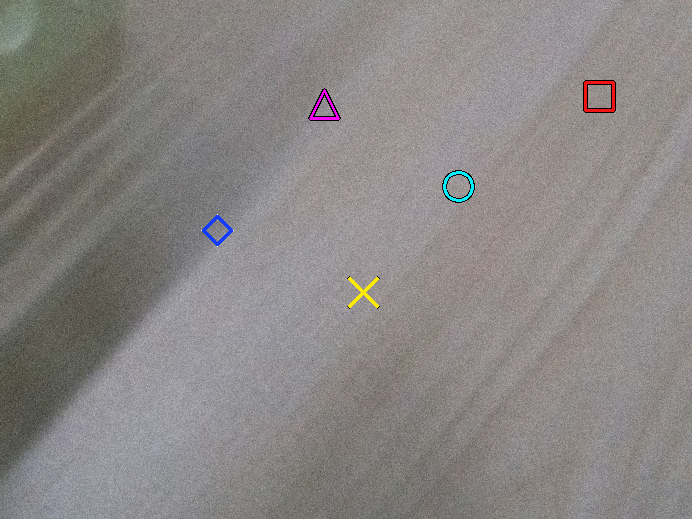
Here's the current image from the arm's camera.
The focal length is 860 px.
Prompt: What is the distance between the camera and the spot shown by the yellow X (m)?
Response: 0.143 meters.

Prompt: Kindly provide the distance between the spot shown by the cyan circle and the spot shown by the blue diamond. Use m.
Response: 0.045 meters.

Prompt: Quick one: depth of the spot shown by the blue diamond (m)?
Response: 0.140 meters.

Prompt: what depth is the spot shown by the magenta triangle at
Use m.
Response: 0.158 meters.

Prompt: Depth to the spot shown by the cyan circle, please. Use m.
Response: 0.158 meters.

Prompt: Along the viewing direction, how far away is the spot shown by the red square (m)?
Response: 0.179 meters.

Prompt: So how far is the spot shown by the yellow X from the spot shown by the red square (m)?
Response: 0.069 meters.

